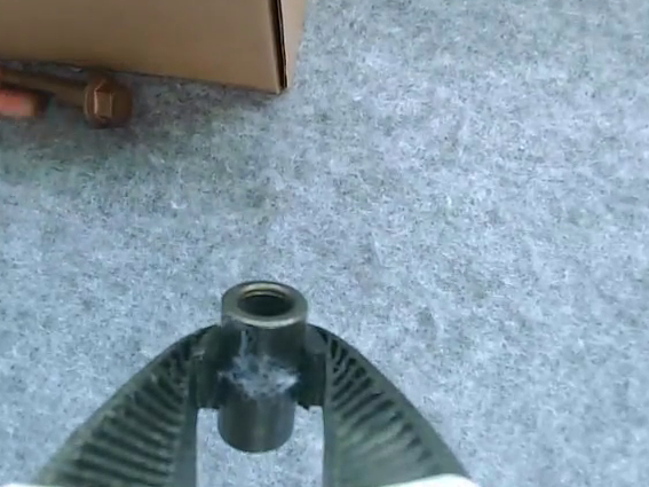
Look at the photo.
**i need the depth for the black sleeve at (263,305)
Answer in inches.**
4.4 inches

**How far apart, point to point, are the black sleeve at (263,305) and the spot at pixel (107,225) in inches?**
3.9 inches

**Depth to the spot at pixel (315,154), please. Answer in inches.**
7.4 inches

**How far is the spot at pixel (198,345) located from the spot at pixel (25,188) in inches?**
4.8 inches

**Based on this photo, what's the distance between the spot at pixel (315,154) and the spot at pixel (640,16) in inches?**
5.2 inches

**What's the depth to the spot at pixel (541,20) in inches?**
7.7 inches

**Is the spot at pixel (198,345) nearer to the camera than the spot at pixel (640,16), or the other way round?**
The spot at pixel (198,345)

**For this image, determine the depth of the spot at pixel (107,225). Answer in inches.**
7.3 inches

